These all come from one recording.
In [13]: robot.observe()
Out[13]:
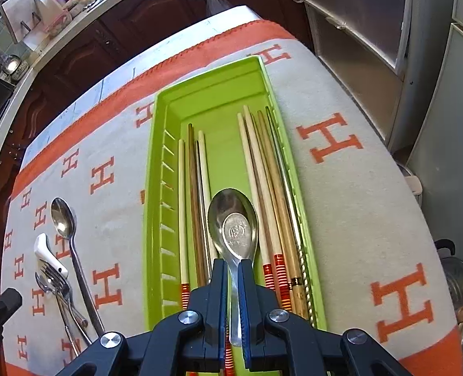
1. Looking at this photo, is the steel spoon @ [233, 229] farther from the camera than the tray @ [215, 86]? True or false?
false
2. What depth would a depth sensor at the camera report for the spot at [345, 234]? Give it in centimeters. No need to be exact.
Somewhere near 17 centimetres.
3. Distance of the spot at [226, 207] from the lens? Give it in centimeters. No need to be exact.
20 centimetres or so.
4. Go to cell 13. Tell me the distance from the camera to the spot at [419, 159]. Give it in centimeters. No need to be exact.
57 centimetres from the camera.
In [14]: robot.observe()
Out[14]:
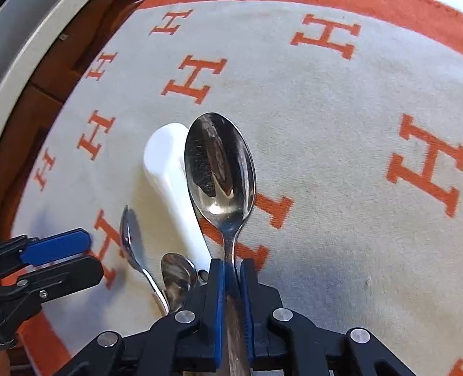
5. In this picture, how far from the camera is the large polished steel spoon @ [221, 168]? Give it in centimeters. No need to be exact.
Its depth is about 13 centimetres.
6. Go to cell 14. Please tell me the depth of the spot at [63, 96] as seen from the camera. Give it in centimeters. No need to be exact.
Looks like 34 centimetres.
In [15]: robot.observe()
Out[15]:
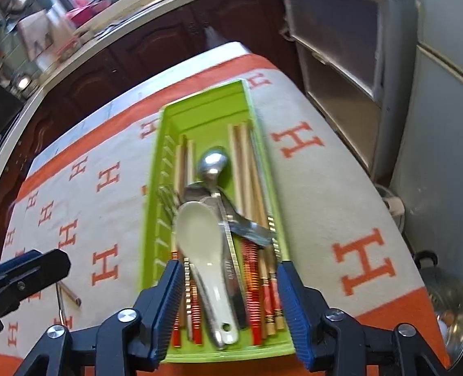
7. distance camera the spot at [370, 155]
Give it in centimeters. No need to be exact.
It's 77 centimetres away.
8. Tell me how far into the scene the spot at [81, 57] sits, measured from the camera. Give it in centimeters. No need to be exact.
It's roughly 80 centimetres from the lens.
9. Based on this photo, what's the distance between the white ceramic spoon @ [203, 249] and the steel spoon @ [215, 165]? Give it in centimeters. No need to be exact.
Best guess: 9 centimetres.
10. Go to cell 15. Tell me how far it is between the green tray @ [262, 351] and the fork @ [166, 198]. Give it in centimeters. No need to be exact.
Best guess: 18 centimetres.
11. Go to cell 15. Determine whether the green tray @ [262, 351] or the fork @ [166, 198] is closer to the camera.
Going with the green tray.
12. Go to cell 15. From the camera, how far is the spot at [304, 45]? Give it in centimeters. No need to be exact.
Its depth is about 83 centimetres.
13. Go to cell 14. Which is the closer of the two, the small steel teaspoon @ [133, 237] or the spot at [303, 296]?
The spot at [303, 296] is nearer.
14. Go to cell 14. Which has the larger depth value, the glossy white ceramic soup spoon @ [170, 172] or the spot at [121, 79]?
The spot at [121, 79] is the farther one.
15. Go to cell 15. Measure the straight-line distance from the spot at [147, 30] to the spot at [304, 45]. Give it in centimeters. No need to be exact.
Best guess: 61 centimetres.
